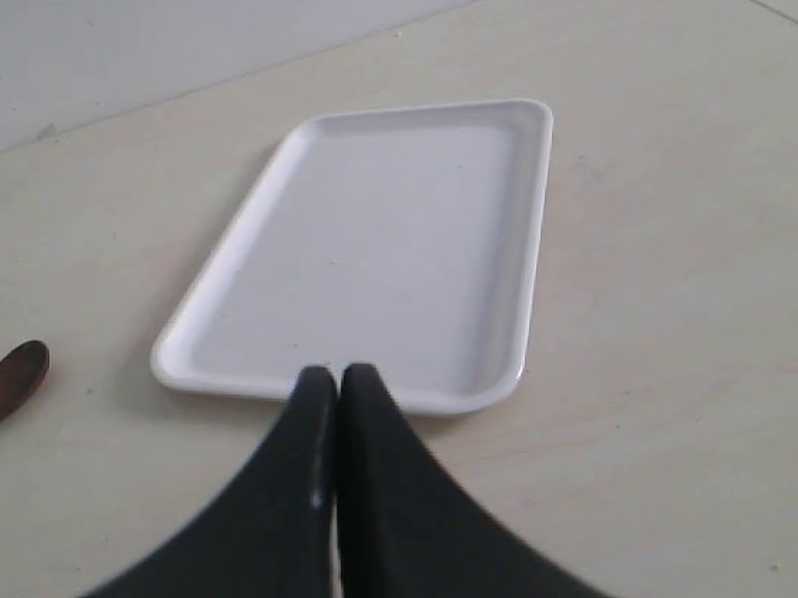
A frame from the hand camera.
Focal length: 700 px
### to reach the spoon do the jaws go right? Answer yes or no.
No.

### What's the lateral misalignment of the tray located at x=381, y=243 relative to the jaws (inches)? Answer in a sentence.
It's 1.1 in to the right.

### Where along the depth axis is the tray, counting from the camera (inches)? Tell me briefly.
About 16.3 in from the camera.

